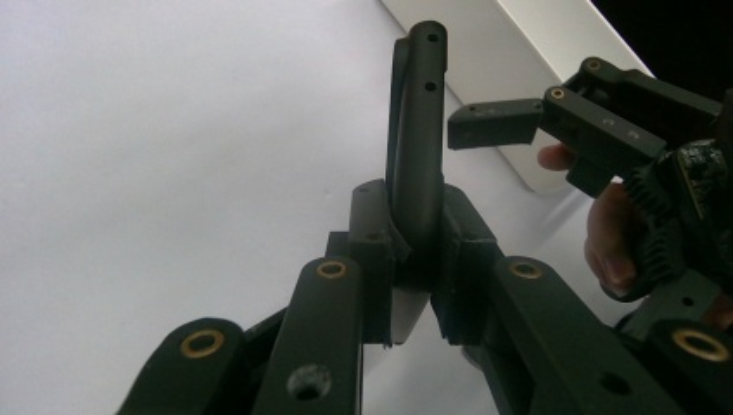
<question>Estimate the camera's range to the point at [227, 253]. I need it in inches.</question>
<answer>Close to 9.7 in.</answer>
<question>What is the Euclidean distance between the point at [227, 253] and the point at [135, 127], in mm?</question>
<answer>Estimated: 108 mm.</answer>
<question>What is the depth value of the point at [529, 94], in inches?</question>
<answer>Looks like 11.3 in.</answer>
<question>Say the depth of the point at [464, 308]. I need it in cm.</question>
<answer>About 8.4 cm from the camera.</answer>
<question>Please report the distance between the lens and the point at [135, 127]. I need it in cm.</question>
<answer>The depth is 25.4 cm.</answer>
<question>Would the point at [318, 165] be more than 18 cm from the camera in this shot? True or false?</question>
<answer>True.</answer>
